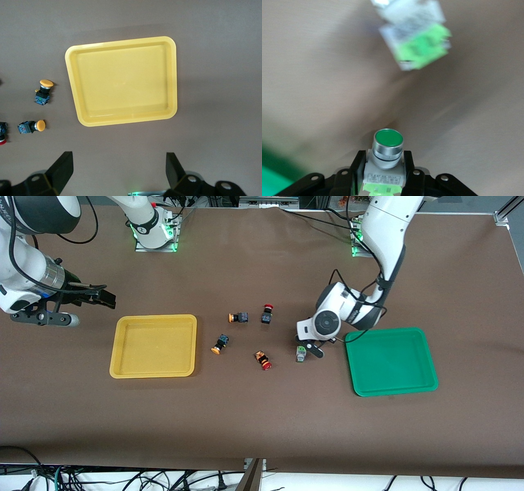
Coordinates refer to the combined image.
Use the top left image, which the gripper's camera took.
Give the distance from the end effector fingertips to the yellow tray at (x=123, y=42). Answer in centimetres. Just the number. 38.0
